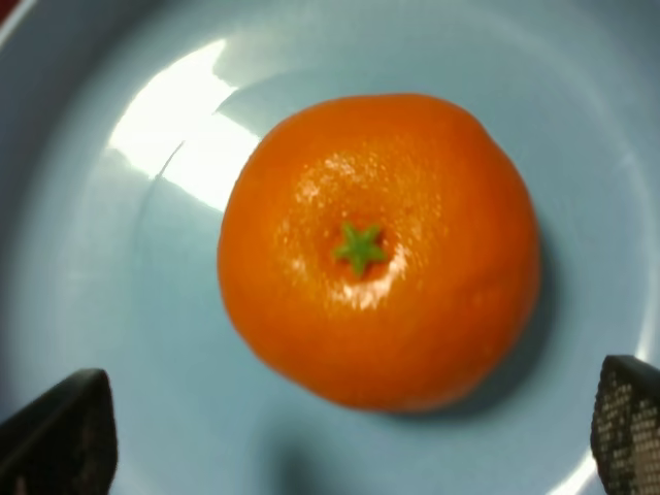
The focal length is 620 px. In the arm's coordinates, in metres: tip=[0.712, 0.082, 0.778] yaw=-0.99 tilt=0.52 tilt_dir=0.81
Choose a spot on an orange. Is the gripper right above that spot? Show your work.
Orange: at (378, 265)
Spot straight below the gripper: (357, 403)
Offset right in the image ≈ 0.006 m
Offset up in the image ≈ 0.029 m
Image right, in the arm's axes = (cos(yaw), sin(yaw)) = (cos(-0.99), sin(-0.99)) = (0.549, -0.836)
Image up, in the arm's axes = (-sin(yaw), cos(yaw)) = (0.836, 0.549)
Move = offset right * image right + offset up * image up = 0.006 * (0.549, -0.836) + 0.029 * (0.836, 0.549) = (0.028, 0.011) m
Target = tip + move = (0.712, 0.082) + (0.028, 0.011) = (0.740, 0.093) m
Distance to move = sqrt(0.028^2 + 0.011^2) = 0.030 m
Lined up (within 0.02 m)? 0.030 >= 0.02, so no
